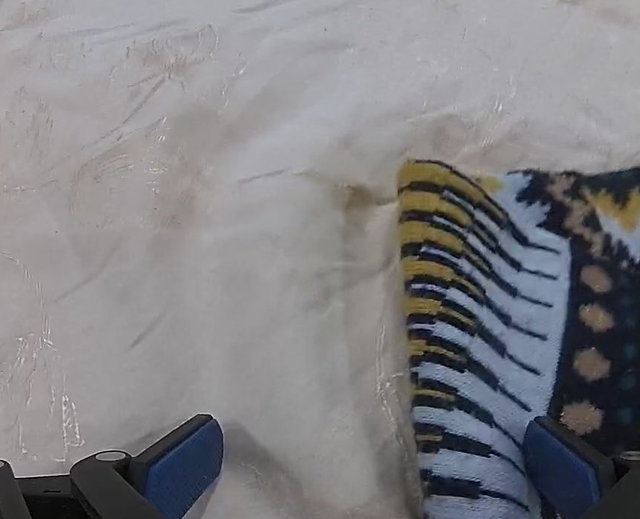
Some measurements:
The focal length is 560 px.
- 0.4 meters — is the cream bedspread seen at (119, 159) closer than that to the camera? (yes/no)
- Yes
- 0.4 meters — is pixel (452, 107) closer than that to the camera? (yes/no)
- Yes
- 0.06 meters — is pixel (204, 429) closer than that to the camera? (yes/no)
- No
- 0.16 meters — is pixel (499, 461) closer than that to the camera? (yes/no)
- Yes
